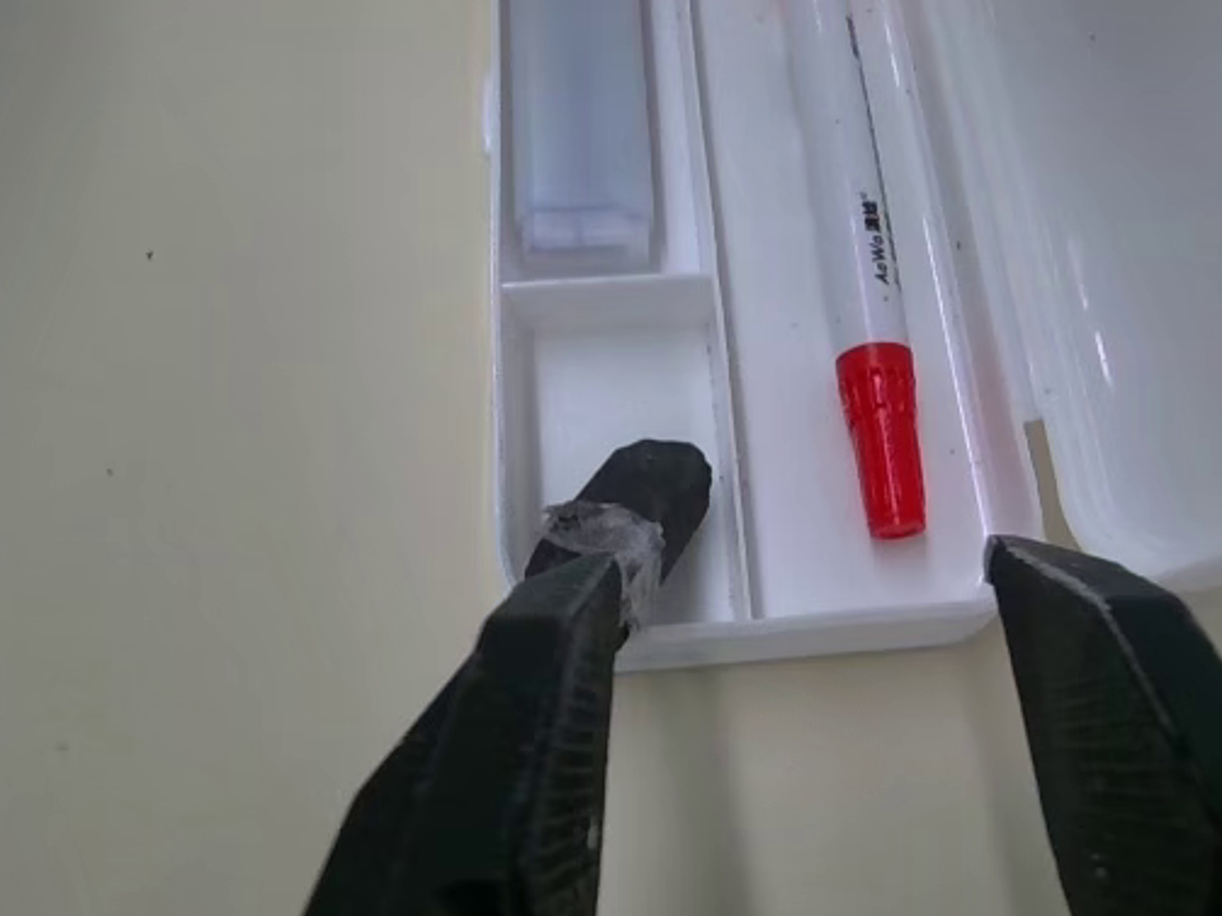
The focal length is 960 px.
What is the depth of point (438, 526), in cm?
16.3
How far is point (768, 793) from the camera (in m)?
0.152
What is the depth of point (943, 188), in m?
0.186
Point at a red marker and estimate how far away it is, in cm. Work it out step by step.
Location: (878, 382)
Endpoints: (816, 239), (891, 228)
Apparent size = sqrt((891 - 816)^2 + (239 - 228)^2) = 76 px
Physical size: about 1.4 cm
Depth = focal length * physical size / apparent size = 960 * 1.4 / 76 = 17.7 cm
